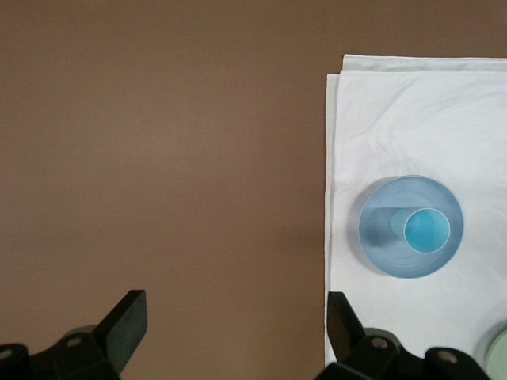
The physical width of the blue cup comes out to 9 centimeters.
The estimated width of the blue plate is 19 centimeters.
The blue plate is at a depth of 59 centimeters.
